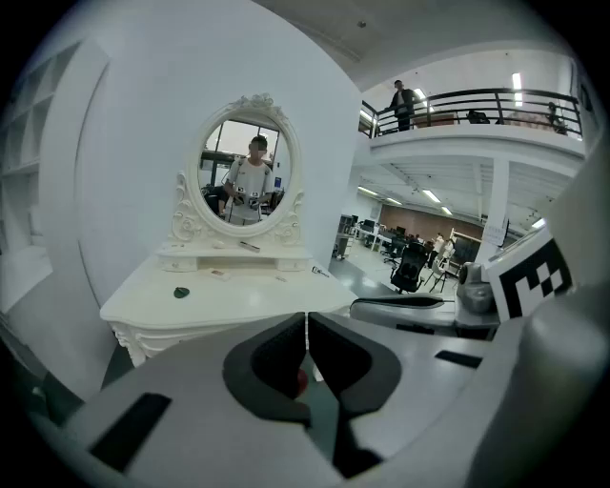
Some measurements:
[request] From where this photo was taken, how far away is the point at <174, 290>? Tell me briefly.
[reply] The point at <174, 290> sits about 0.4 m away.
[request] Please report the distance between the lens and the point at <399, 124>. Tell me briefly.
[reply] 2.1 m from the camera.
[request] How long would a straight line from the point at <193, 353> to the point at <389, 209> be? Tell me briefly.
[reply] Close to 5.9 m.
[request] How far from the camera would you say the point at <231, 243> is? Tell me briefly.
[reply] Roughly 0.7 m.
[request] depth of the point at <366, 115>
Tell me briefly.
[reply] 2.5 m.
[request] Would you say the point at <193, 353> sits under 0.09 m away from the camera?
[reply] Yes.
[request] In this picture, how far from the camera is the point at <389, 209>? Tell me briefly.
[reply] Close to 4.8 m.
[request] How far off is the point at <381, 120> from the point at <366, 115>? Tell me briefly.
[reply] About 0.4 m apart.
